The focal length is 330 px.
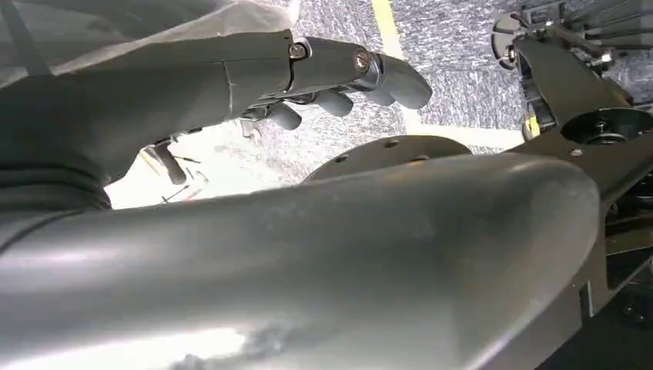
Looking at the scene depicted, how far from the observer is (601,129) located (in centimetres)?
24.0

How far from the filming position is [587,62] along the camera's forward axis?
34.2 cm

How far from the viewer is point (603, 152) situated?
0.205 metres

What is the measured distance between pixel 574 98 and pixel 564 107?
0.059ft

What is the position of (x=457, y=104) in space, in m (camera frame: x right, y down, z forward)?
(0.281, -0.185, 0.738)

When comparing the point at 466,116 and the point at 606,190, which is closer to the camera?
the point at 606,190

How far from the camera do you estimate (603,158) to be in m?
0.200

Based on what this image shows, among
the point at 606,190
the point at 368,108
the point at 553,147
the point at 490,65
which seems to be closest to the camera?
the point at 606,190

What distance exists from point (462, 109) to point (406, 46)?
0.619ft

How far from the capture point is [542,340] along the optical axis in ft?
0.630

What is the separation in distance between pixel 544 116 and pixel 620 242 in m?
0.144

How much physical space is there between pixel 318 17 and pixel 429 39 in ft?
0.998

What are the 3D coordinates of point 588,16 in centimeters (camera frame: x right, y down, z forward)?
(37.7, -25.0, 47.7)

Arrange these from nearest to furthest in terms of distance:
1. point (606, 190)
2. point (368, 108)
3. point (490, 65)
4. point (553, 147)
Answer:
1. point (606, 190)
2. point (553, 147)
3. point (490, 65)
4. point (368, 108)

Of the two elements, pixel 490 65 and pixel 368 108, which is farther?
pixel 368 108

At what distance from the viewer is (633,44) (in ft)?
1.539

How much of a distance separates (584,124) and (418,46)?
20.97 inches

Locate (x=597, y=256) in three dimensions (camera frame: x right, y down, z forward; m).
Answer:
(0.155, 0.040, 0.190)

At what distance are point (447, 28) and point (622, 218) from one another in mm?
559

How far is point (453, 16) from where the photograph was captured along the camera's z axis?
0.623 meters

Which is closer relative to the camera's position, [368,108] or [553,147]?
[553,147]

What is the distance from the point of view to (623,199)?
20.3 centimetres

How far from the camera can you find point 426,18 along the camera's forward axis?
0.659 meters
